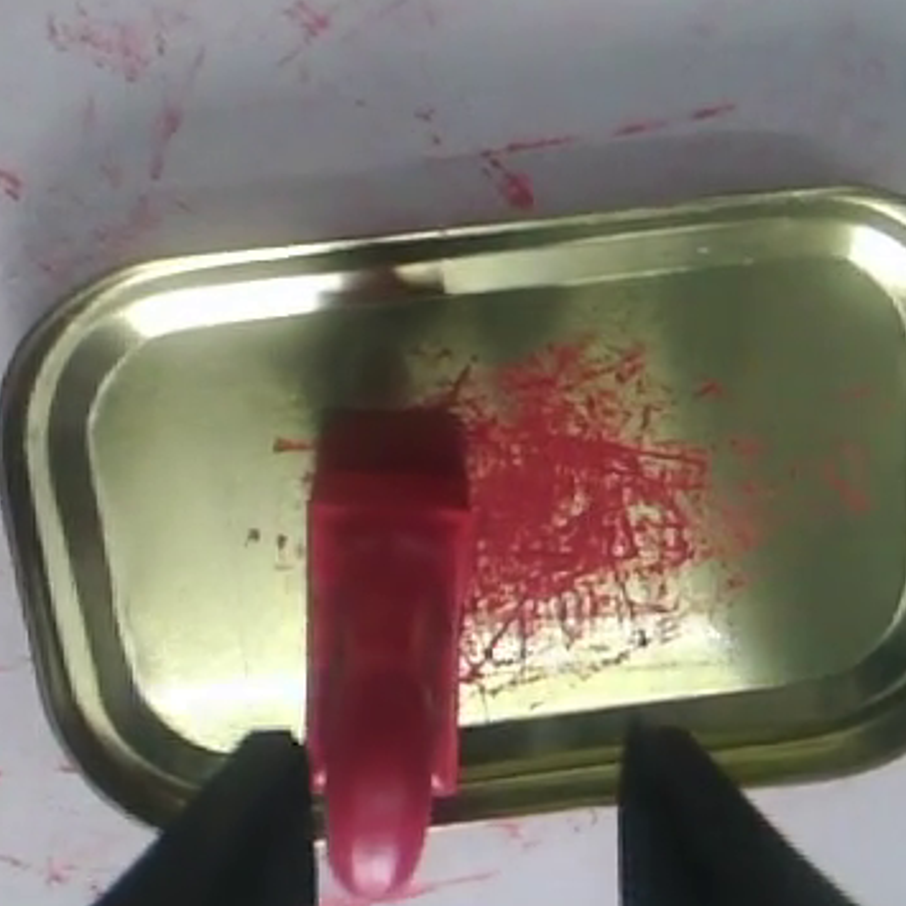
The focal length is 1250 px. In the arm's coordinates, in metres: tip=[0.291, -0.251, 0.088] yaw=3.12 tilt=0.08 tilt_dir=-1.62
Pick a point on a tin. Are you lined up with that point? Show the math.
Tin: pixel (738, 407)
Going straight down, the gripper lands at: (461, 668)
Error right in the image ≈ 0.039 m
Error up in the image ≈ 0.025 m
Image right, in the arm's axes = (cos(yaw), sin(yaw)) = (cos(3.12), sin(3.12)) = (-1.000, 0.022)
Image up, in the arm's axes = (-sin(yaw), cos(yaw)) = (-0.022, -1.000)
Move = error right × image right + error up × image up = 0.039 × (-1.000, 0.022) + 0.025 × (-0.022, -1.000) = (-0.040, -0.024) m
Target = tip + move = (0.291, -0.251) + (-0.040, -0.024) = (0.251, -0.275) m
Distance to move = √((-0.040)² + (-0.024)²) = 0.047 m
Lined up (within 0.02 m)? 0.047 ≥ 0.02, so no
